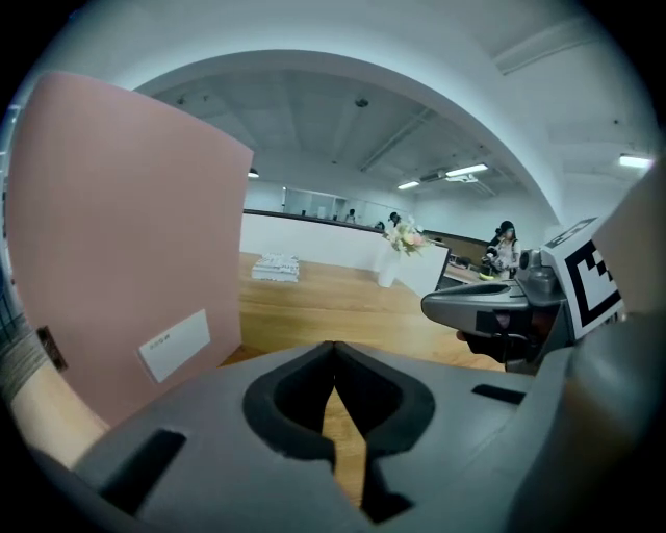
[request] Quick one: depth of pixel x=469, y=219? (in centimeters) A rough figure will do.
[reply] 384cm
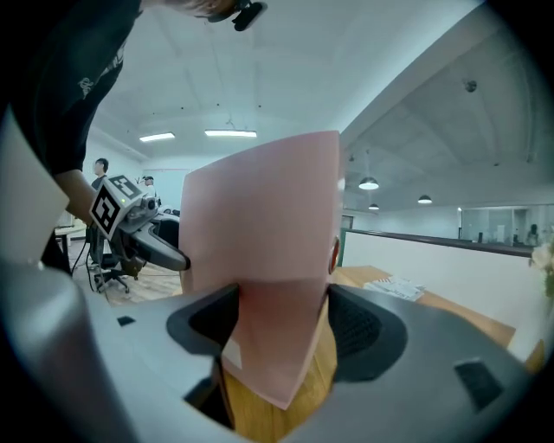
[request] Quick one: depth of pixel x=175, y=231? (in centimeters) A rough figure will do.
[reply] 21cm
